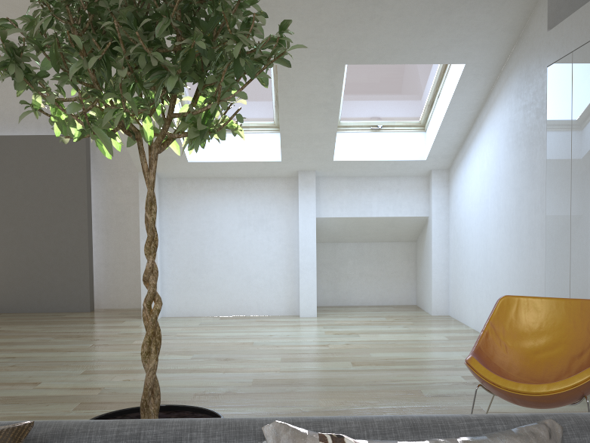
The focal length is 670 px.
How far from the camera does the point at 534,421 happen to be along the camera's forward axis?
1461 millimetres

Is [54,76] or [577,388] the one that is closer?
[54,76]

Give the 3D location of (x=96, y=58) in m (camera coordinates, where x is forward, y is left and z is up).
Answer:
(1.60, 0.46, 0.38)

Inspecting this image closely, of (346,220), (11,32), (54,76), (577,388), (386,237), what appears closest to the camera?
(11,32)

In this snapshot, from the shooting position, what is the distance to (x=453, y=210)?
767 centimetres

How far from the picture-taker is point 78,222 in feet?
27.9

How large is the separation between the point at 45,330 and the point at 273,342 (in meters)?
2.57

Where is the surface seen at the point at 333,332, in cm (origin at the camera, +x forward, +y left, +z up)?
(674, -39, -113)

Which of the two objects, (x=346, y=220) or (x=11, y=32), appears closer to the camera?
(x=11, y=32)

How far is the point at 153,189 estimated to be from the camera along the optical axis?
188 centimetres

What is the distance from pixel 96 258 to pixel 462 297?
4734 mm

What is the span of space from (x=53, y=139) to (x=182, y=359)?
4.28 meters

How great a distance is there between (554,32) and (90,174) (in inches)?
239

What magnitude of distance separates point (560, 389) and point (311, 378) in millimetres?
2195

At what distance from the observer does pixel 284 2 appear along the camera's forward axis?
514cm

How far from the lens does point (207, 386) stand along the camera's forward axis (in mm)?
4553

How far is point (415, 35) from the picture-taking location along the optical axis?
5.53 metres

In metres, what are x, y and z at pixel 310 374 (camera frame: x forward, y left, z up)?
(4.87, -0.11, -1.13)

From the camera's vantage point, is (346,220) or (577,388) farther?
(346,220)

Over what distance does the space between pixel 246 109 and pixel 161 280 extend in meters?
2.29

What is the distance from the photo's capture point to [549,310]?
348 cm

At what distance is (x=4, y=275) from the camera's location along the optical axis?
8.52 meters

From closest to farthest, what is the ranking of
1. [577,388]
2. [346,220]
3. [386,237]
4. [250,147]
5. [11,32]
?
[11,32] < [577,388] < [250,147] < [346,220] < [386,237]
